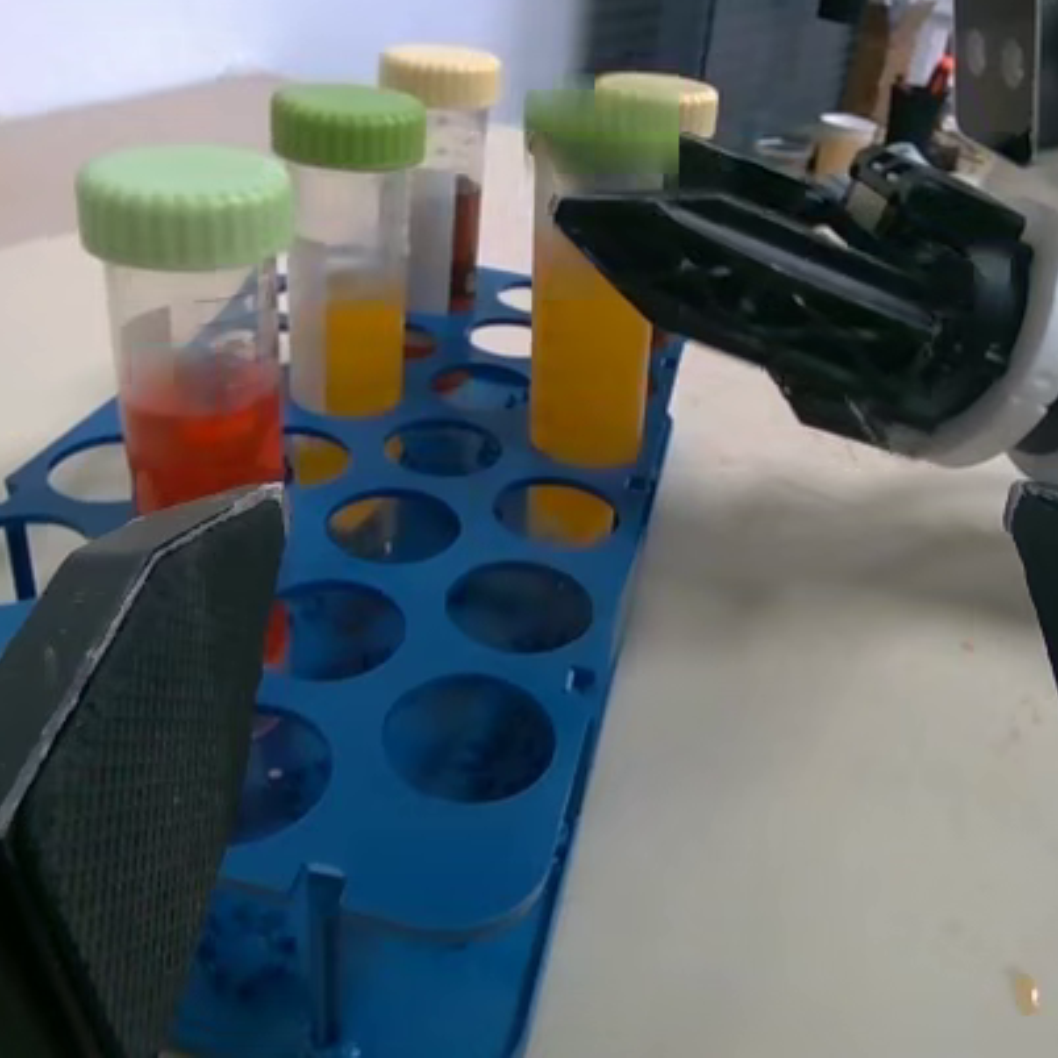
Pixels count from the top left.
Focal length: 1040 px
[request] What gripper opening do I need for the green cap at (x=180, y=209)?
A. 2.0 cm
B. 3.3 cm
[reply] B
